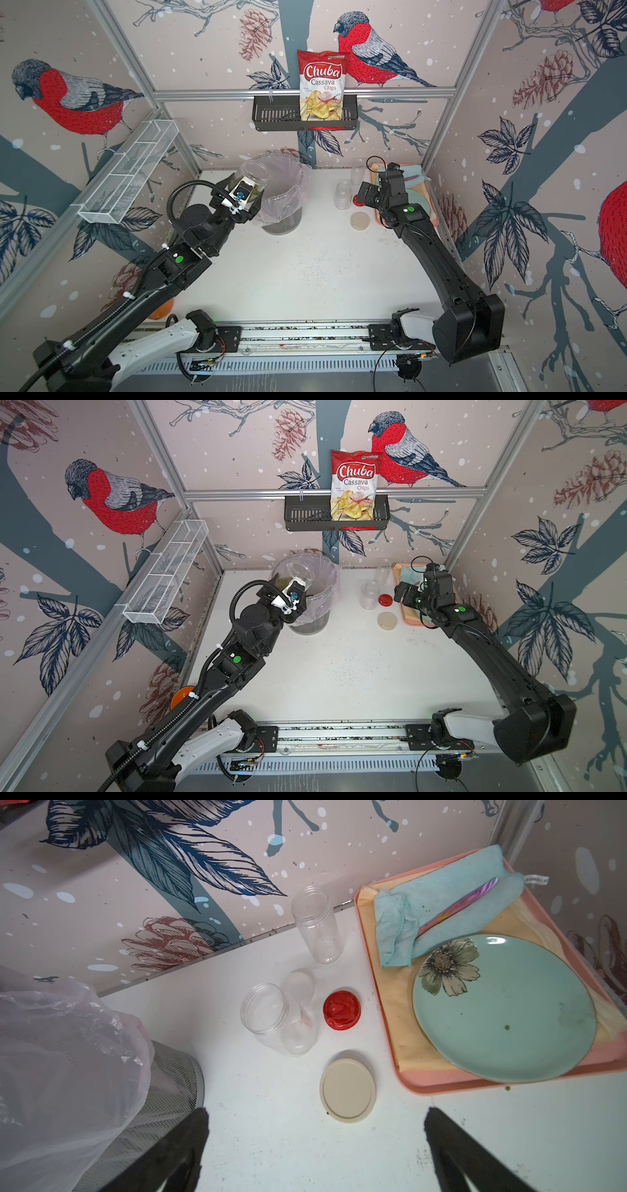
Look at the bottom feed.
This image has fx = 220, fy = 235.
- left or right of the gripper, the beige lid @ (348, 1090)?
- right
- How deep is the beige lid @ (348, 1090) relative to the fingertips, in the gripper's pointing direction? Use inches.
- ~6.4 inches
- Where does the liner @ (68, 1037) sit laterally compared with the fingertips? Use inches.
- 9.2 inches left
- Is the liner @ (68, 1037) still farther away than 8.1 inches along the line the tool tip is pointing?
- nope
